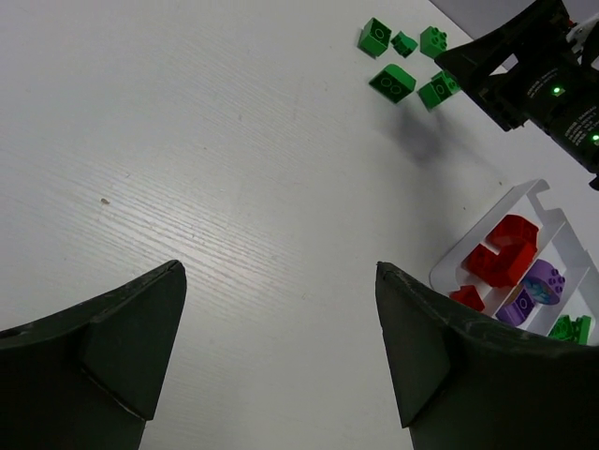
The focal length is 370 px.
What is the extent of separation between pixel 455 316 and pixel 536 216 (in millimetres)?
591

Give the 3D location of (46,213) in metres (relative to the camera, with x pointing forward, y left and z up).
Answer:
(0.282, 0.191, 0.012)

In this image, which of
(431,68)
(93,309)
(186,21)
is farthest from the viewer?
(431,68)

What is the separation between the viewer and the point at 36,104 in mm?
294

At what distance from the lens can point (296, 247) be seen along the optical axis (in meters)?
0.373

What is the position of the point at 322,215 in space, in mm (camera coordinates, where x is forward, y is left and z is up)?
(394, -32, 14)

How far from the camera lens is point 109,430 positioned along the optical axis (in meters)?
0.089

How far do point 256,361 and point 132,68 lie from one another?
11.40 inches

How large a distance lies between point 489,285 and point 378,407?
0.684 feet

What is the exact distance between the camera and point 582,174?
0.663 meters

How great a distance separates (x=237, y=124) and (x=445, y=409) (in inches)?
13.25

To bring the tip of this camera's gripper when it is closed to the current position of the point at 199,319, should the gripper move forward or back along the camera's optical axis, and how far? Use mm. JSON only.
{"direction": "forward", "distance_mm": 169}

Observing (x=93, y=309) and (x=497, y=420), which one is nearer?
(x=497, y=420)

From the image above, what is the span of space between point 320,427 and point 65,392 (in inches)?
12.80

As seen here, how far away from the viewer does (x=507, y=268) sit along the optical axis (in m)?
0.429

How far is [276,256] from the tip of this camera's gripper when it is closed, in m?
0.213

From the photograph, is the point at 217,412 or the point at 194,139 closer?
the point at 217,412

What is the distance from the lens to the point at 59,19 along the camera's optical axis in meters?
0.314

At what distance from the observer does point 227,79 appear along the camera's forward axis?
375 mm

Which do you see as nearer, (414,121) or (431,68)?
(414,121)

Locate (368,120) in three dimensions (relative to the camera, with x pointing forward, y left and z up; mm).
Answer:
(450, -93, 133)

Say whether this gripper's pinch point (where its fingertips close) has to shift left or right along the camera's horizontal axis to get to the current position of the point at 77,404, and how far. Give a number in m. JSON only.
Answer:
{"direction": "left", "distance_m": 0.039}

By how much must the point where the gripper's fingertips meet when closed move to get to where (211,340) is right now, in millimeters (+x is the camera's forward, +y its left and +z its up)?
(169, 65, -81)

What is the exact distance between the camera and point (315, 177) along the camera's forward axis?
1.312 feet

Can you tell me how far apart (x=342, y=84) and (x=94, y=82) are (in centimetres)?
26.8

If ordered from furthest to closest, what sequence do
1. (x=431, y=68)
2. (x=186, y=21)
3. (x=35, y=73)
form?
(x=431, y=68) > (x=186, y=21) > (x=35, y=73)

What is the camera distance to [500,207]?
509 millimetres
